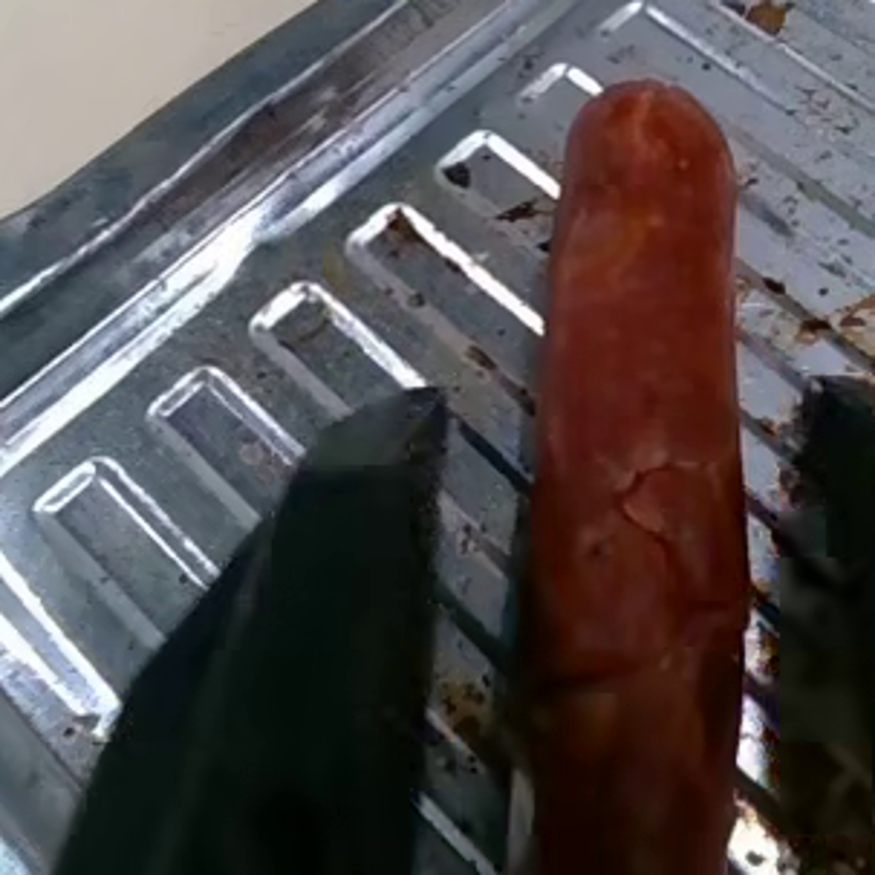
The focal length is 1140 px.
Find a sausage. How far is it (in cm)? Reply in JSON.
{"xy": [633, 501], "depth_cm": 8.6}
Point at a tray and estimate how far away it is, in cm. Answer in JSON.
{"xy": [21, 353], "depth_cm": 11.0}
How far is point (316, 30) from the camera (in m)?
0.127
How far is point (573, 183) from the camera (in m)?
0.112
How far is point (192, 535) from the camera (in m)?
0.105
